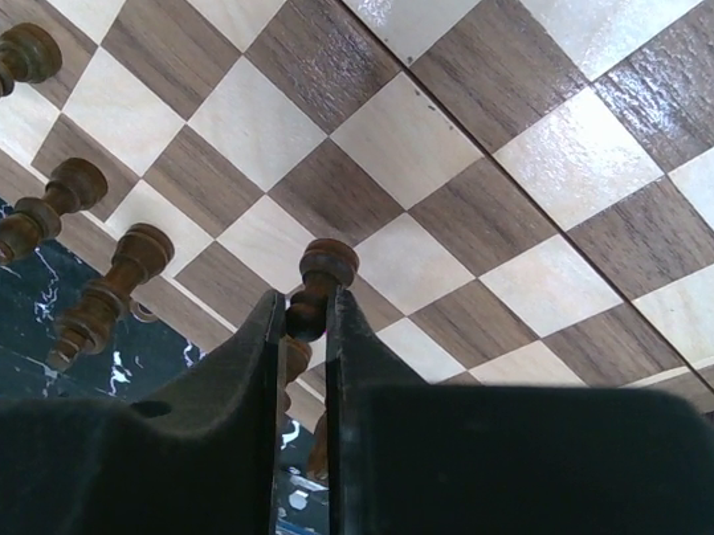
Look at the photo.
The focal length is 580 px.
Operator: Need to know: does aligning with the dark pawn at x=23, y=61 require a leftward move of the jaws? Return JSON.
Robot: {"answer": true}
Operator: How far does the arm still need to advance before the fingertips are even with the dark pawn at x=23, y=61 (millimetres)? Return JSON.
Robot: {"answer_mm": 52}
